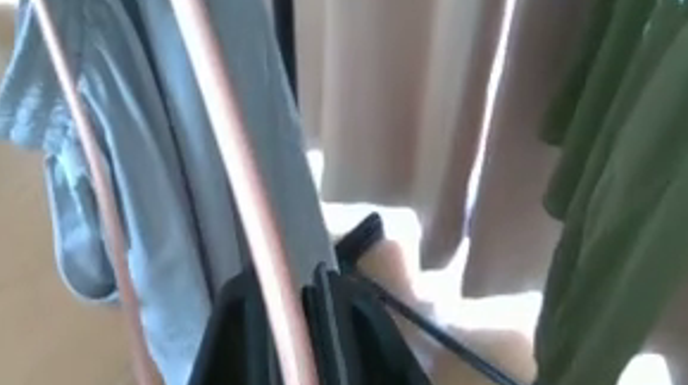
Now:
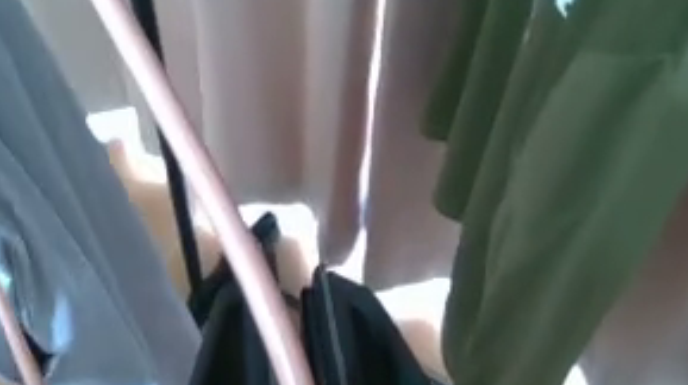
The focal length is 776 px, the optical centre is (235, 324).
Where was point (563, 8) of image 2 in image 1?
out of view
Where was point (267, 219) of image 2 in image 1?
[372, 220]
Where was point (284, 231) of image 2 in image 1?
[388, 234]
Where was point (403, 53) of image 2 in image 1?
[526, 59]
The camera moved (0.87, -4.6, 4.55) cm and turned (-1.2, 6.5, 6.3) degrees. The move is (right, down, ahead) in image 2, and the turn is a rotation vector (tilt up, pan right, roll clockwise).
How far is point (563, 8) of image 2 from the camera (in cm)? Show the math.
Match in image 1: out of view, so can't triangulate
Depth by eye ≈ 37.9 cm
